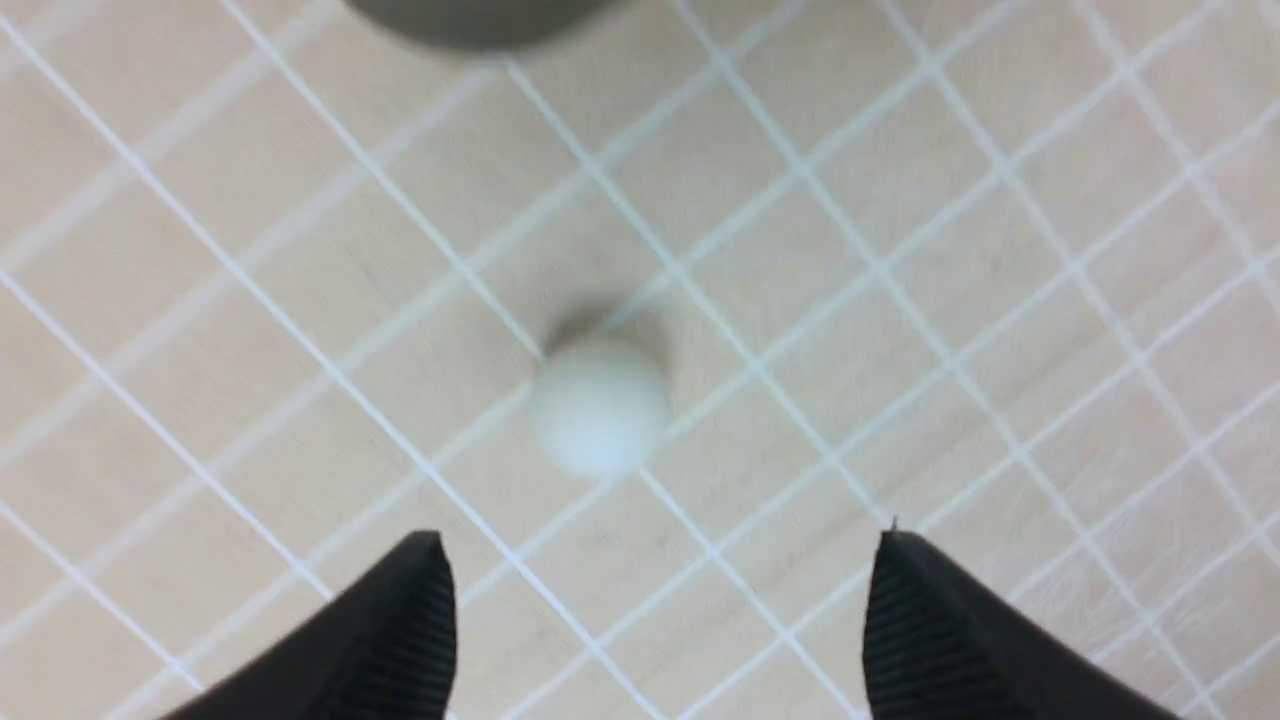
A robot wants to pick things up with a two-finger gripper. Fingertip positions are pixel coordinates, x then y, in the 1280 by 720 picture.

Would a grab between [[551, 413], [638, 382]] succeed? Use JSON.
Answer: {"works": false, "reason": "too_narrow"}

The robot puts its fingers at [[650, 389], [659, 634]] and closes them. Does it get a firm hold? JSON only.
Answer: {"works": false, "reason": "finger_hits_object"}

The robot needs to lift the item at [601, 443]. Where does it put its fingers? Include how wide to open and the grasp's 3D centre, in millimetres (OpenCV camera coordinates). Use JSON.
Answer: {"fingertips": [[493, 431], [695, 364]], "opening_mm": 58, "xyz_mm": [-13, 7, 246]}

